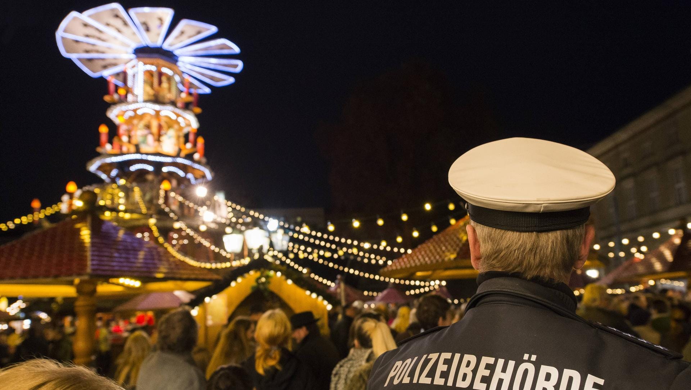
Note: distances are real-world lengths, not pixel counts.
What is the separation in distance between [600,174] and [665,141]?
112 ft

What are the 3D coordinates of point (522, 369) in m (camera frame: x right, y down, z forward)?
(0.42, 0.41, 1.30)

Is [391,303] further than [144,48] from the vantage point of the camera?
No

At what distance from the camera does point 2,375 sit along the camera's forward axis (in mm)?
1165

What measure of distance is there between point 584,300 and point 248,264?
8099 mm

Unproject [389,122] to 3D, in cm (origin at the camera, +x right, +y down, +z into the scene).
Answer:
(227, -373, 2812)

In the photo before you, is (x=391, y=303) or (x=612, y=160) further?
(x=612, y=160)

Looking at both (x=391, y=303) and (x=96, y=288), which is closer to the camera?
(x=96, y=288)

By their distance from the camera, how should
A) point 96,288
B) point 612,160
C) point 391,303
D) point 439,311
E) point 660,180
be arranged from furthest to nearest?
point 612,160
point 660,180
point 391,303
point 96,288
point 439,311

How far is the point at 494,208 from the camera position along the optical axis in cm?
155

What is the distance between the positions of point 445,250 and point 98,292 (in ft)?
17.2

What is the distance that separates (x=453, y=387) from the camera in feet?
4.41

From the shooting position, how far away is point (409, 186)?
2720cm

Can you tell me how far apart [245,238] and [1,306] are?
15669 millimetres

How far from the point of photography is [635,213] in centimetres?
3562

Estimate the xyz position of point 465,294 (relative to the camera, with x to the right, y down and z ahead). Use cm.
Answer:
(401, 332, 1842)

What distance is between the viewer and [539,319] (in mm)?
1384

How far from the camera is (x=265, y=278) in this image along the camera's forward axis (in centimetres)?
1240

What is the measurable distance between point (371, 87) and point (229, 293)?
728 inches

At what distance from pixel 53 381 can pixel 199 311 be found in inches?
444

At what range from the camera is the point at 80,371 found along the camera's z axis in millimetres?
1227

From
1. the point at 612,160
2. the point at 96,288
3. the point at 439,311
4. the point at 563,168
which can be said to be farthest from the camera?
the point at 612,160

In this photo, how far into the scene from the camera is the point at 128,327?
20.5m
